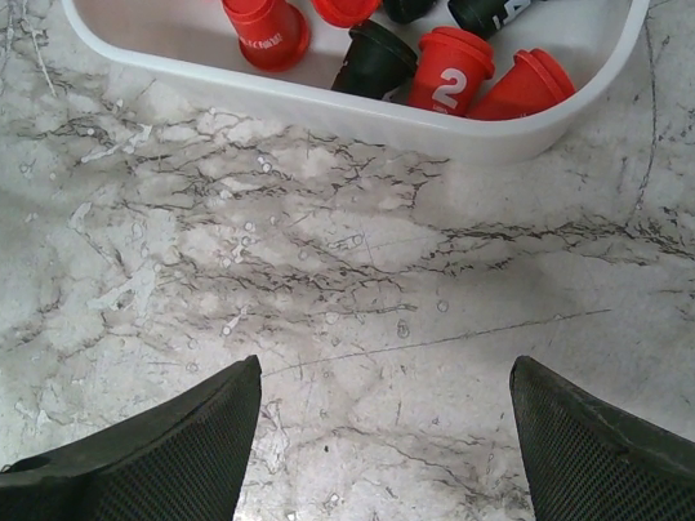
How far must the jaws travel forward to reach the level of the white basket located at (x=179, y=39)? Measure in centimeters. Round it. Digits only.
21
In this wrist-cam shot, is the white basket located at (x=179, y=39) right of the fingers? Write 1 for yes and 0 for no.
0
